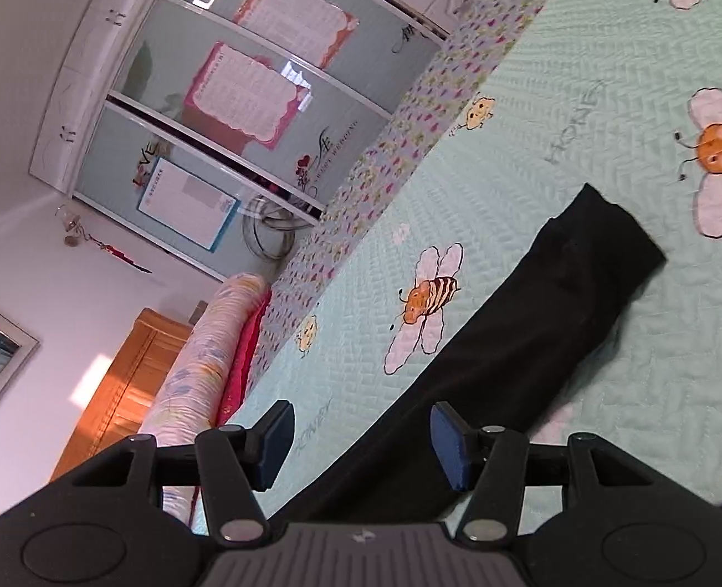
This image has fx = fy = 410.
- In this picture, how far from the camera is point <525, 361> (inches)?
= 12
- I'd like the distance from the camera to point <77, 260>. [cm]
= 198
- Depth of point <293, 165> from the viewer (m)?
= 2.33
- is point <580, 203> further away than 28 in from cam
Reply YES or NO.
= NO
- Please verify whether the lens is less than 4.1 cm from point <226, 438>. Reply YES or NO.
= NO
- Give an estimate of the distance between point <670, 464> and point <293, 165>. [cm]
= 239
